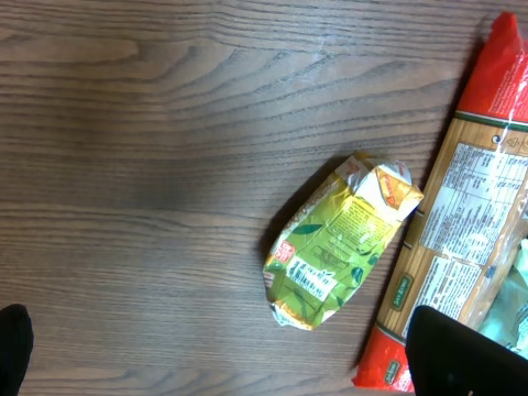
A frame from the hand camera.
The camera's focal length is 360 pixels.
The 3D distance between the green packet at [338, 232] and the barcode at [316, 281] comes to 4.2 centimetres.
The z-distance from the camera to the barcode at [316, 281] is 26.2 centimetres.
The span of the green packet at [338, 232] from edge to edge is 6.4 centimetres.
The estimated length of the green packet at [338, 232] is 13.8 centimetres.
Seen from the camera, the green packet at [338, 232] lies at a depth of 24.4 centimetres.
